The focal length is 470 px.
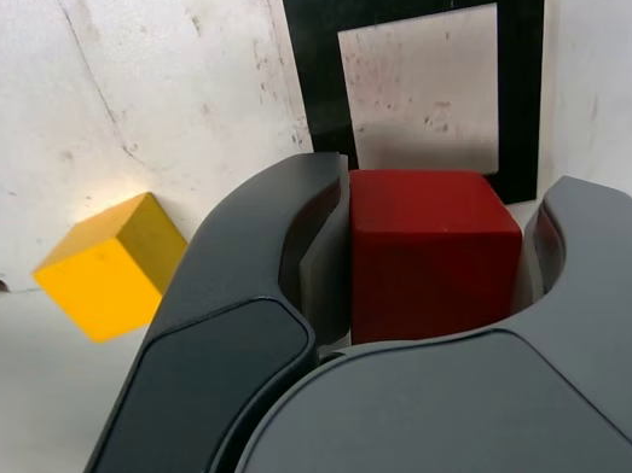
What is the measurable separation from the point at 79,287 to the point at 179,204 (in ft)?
0.176

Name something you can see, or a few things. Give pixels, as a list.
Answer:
- red cube (433, 249)

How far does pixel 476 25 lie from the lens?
176mm

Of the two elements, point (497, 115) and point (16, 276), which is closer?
point (497, 115)

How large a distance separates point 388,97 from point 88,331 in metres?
0.158

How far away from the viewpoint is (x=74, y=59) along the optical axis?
7.16 inches

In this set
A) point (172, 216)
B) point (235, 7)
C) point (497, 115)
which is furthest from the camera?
point (172, 216)

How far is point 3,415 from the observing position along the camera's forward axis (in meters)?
0.284

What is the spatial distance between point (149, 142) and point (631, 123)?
207 millimetres

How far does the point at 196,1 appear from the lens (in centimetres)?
17.1

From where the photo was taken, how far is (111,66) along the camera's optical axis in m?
0.183

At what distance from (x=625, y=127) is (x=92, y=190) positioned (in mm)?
235

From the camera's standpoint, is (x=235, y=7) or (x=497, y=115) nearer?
(x=235, y=7)

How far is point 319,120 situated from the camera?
0.195m

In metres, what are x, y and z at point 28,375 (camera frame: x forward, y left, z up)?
(0.268, 0.159, -0.077)

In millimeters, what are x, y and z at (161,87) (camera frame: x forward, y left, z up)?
(188, 62, 60)

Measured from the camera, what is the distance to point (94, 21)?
17.5cm

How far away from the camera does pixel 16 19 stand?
17.4 cm
